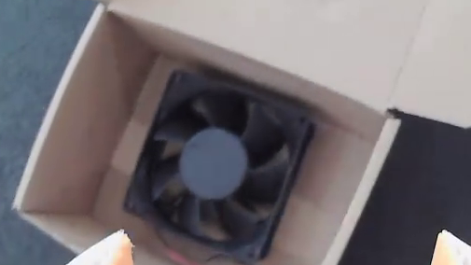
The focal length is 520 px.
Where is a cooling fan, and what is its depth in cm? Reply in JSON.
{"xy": [215, 165], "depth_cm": 30.2}
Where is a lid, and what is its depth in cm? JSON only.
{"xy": [279, 6], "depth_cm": 24.0}
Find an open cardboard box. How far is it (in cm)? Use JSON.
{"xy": [64, 132], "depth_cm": 27.6}
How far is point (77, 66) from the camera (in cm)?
26.4
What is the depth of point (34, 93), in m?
0.364
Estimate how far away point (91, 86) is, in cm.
28.4
